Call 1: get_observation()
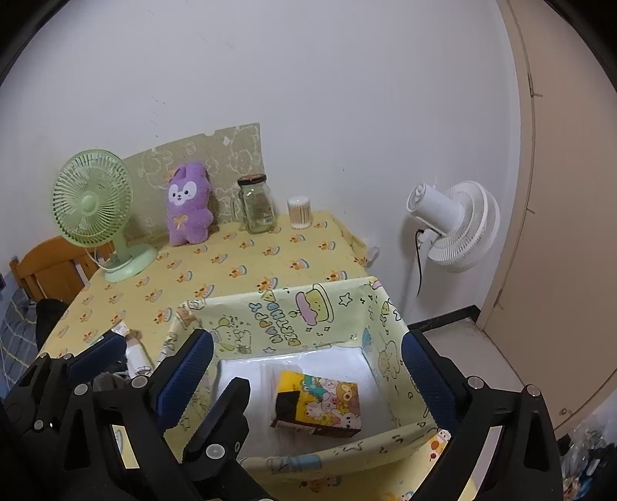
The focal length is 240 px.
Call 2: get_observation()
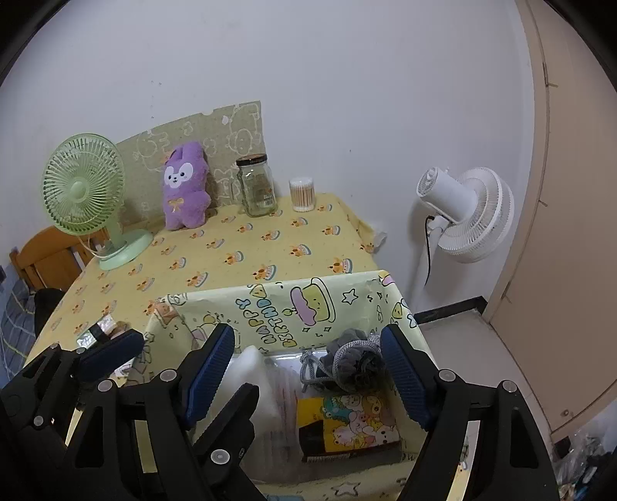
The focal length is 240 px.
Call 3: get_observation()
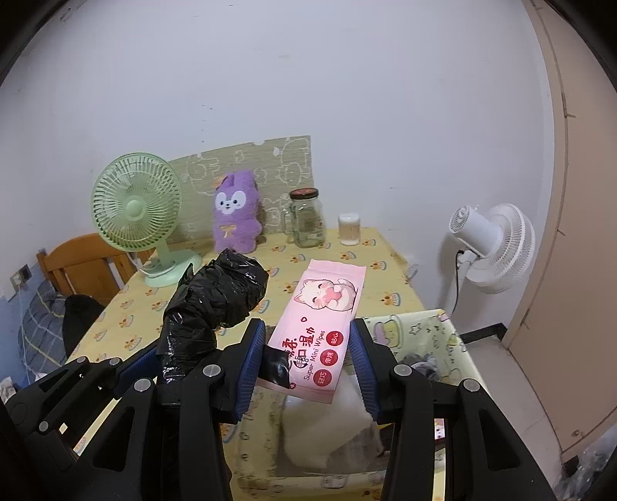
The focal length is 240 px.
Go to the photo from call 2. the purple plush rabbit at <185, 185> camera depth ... 19.8 inches
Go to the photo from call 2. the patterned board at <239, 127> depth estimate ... 21.0 inches
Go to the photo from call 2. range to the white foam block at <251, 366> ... 6.6 inches
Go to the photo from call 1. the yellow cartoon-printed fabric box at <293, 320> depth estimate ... 9.2 inches
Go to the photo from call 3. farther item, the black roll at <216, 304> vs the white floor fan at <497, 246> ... the white floor fan
